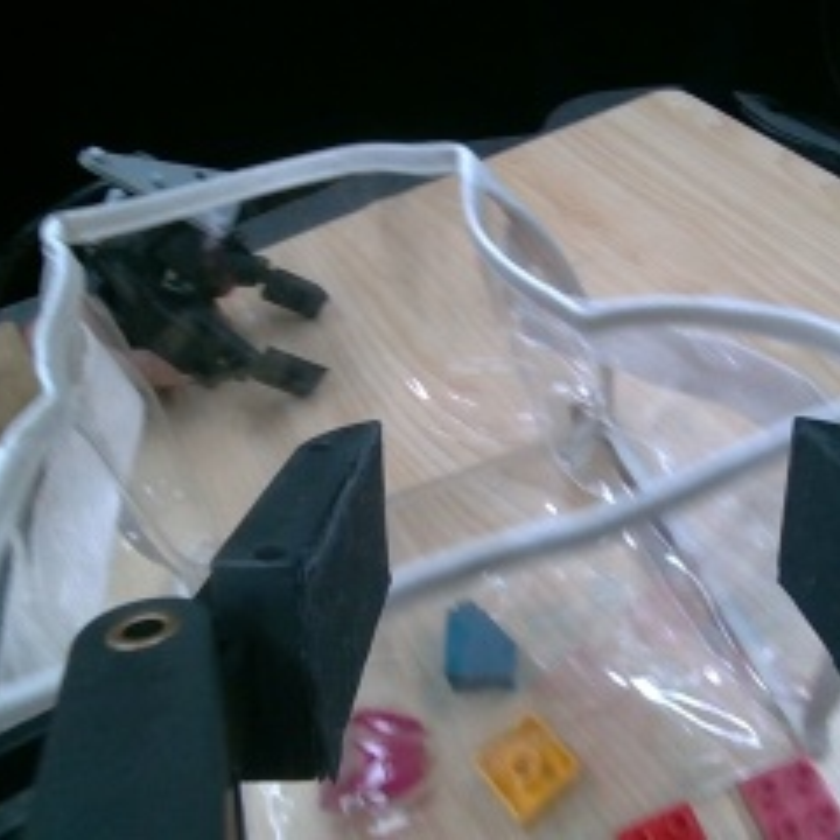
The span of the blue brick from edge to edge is 0.030 m.
